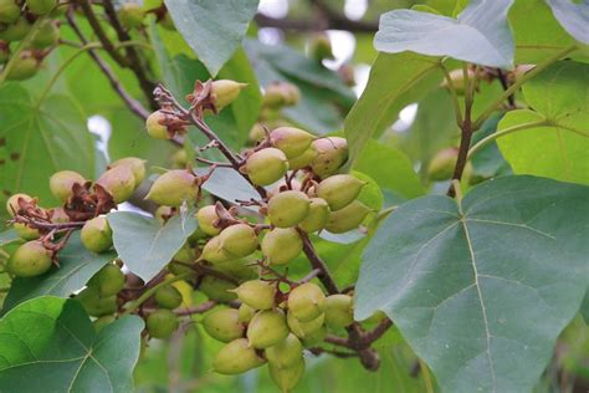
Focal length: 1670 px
The distance from the camera to the large leaf located at [389, 95] comes out to 1.27 metres.
The nearer to the camera, of the spot at pixel [501, 299] and the spot at pixel [129, 9], is the spot at pixel [501, 299].
As far as I can tell, the spot at pixel [409, 276] is 1.18 metres from the camera.
The range from the camera to the spot at pixel [225, 8] is 1.29 metres.
The segment joining the spot at pixel [501, 299] and the large leaf located at [389, 95] has a length of 0.20 metres.
